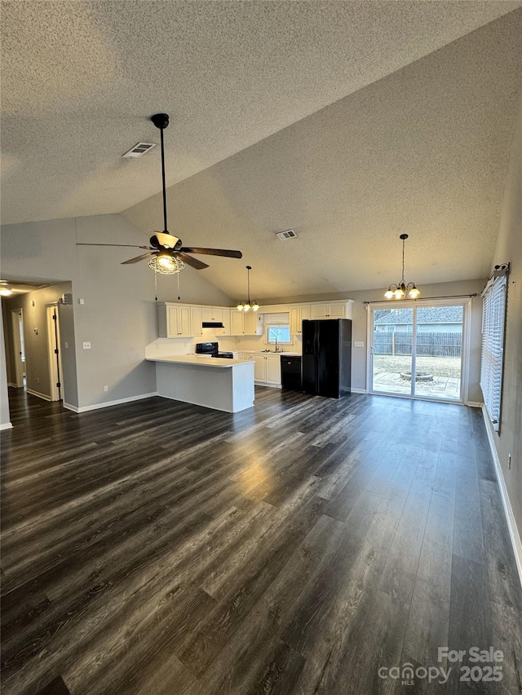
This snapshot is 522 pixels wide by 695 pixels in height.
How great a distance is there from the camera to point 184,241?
6.18 m

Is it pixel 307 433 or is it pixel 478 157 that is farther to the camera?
pixel 307 433

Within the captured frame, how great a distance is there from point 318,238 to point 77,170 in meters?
3.64

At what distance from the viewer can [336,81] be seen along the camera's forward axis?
2070mm

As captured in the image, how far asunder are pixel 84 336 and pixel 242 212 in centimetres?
381

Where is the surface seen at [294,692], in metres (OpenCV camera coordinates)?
(0.14, 1.47, 1.21)

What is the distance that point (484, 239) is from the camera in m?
4.39

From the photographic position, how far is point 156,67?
1.72 metres

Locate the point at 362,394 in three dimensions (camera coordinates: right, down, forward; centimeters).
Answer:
(243, 113, 679)

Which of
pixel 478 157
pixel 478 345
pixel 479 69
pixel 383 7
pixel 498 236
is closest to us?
pixel 383 7

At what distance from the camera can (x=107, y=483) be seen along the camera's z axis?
2.92 metres

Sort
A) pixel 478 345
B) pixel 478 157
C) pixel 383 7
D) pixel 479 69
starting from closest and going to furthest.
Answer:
1. pixel 383 7
2. pixel 479 69
3. pixel 478 157
4. pixel 478 345

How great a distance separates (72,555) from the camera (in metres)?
2.01

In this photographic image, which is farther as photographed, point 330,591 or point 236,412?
point 236,412

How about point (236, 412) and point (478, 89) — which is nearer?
point (478, 89)

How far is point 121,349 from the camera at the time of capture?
6.07m

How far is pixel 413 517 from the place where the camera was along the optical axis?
234 centimetres

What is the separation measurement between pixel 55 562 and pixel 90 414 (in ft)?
12.6

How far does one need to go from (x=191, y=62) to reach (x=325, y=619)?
10.8ft

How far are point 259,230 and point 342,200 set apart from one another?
5.41ft

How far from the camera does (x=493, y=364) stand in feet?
11.3

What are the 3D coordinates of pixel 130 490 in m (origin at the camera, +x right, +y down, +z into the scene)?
(-1.28, 1.41, 2.78)

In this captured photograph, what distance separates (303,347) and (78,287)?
488 centimetres
